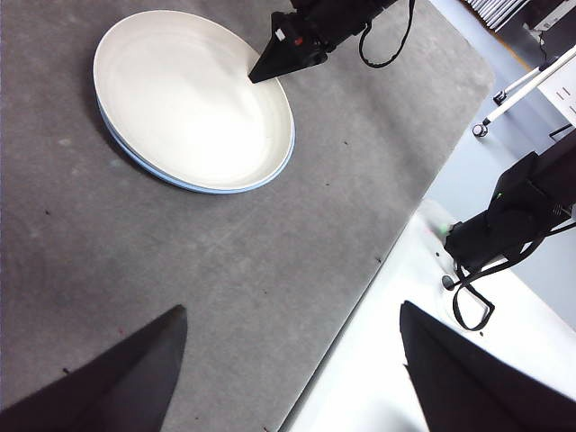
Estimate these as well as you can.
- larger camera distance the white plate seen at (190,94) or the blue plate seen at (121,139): white plate
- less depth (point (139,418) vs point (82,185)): point (139,418)
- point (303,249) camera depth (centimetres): 42.4
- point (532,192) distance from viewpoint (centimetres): 40.6
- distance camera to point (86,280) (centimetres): 31.2
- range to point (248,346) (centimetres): 35.1
